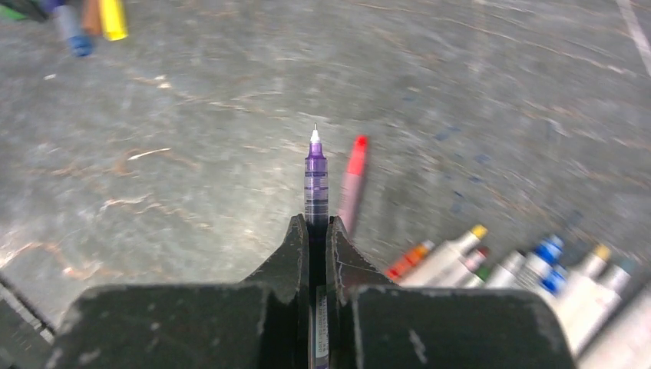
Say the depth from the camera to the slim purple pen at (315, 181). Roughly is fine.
13 cm.
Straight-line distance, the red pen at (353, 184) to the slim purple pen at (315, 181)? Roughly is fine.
9 cm.
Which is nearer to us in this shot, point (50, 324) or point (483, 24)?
Point (483, 24).
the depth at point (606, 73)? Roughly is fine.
19 cm.
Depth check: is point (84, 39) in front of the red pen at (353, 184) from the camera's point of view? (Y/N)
N.
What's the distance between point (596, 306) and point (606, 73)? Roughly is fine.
13 cm.
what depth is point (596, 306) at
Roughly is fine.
18 cm.
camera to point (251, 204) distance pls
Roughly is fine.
23 cm.
